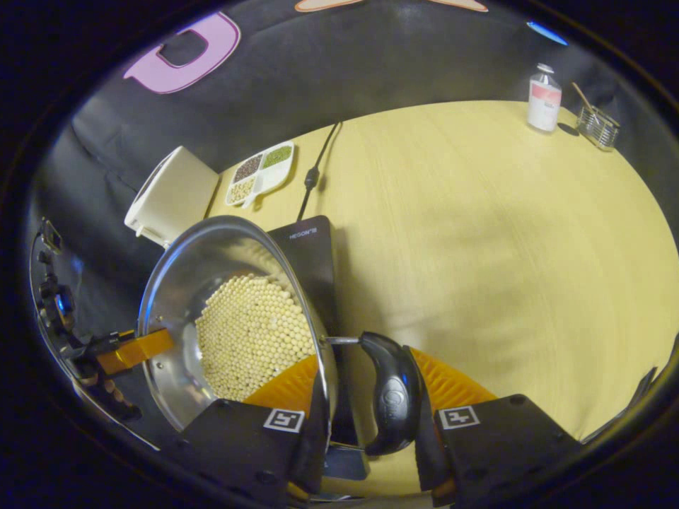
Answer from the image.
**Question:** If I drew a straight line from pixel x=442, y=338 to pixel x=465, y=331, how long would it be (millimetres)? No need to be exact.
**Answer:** Roughly 25 mm.

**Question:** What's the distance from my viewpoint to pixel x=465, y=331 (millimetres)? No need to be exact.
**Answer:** Roughly 187 mm.

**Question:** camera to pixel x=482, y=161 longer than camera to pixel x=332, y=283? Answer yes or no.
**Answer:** Yes.

